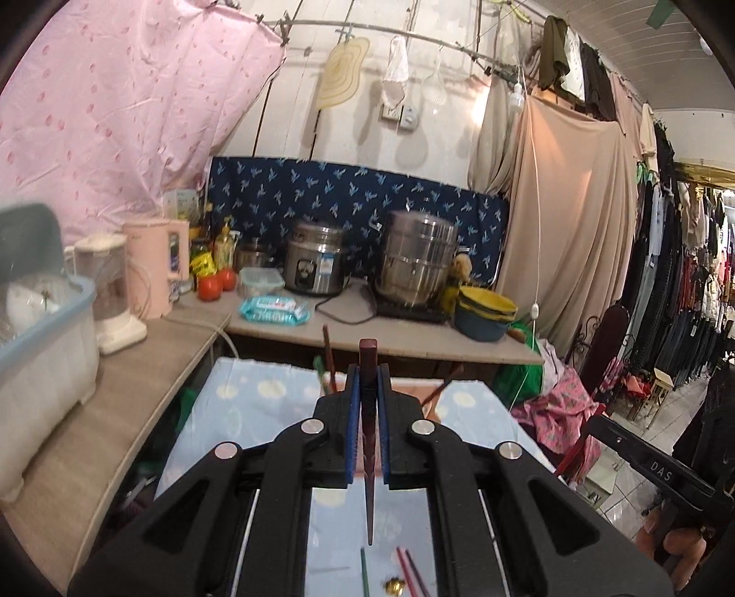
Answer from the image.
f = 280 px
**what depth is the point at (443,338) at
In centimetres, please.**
I'd say 92.0 cm.

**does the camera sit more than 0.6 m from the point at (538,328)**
Yep

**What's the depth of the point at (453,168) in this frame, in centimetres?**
I'd estimate 130.4 cm.

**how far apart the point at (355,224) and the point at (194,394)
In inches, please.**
About 38.4 in apart.

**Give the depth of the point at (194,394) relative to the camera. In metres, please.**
Depth: 0.471 m.

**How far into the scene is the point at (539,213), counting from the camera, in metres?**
The camera is 1.120 m from the point at (539,213).

